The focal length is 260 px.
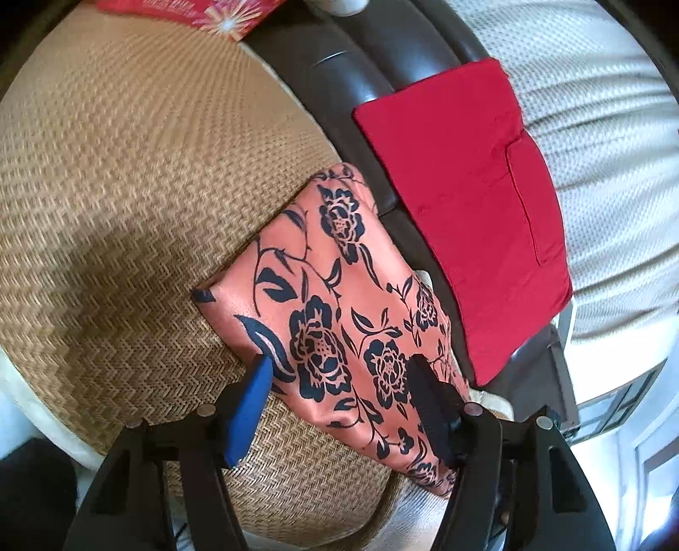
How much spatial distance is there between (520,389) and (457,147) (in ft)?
3.478

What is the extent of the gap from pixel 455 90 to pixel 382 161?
0.292 metres

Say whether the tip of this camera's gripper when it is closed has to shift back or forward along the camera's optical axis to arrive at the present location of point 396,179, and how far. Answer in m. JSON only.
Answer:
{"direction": "forward", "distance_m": 0.385}

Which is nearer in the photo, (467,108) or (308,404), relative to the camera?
(308,404)

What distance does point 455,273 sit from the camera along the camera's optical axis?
61.1 centimetres

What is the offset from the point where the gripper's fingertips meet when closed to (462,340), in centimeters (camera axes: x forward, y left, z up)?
(57.2, -37.0, -11.7)

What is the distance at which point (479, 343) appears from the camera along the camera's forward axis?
0.703 meters

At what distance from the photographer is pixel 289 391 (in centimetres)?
12.8

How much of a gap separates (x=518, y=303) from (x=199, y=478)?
33.94 inches

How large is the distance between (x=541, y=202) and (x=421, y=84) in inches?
18.51

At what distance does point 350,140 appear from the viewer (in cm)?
47.9

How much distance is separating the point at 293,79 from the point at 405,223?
0.411 m

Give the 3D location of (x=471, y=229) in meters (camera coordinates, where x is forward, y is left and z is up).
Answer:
(0.571, -0.330, 0.148)

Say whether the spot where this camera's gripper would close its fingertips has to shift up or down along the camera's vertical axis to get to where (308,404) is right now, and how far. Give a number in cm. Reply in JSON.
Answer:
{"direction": "down", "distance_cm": 2.8}

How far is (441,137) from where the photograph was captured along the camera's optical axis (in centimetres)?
48.6

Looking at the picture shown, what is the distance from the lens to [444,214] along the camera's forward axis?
55.3cm

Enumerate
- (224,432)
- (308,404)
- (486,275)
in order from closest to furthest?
(224,432), (308,404), (486,275)

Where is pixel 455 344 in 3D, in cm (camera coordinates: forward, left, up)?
(70.8, -35.0, -16.4)

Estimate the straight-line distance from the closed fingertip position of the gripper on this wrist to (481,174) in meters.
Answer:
0.616

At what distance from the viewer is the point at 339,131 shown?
0.469 meters

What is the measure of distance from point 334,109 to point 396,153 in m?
0.163

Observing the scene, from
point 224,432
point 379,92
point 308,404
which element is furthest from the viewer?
point 379,92

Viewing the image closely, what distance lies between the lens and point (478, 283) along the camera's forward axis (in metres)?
0.626

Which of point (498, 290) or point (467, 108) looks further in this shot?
point (498, 290)

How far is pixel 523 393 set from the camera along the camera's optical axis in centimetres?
89.4

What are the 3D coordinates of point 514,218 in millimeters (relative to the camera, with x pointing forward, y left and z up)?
(569, -481, 194)
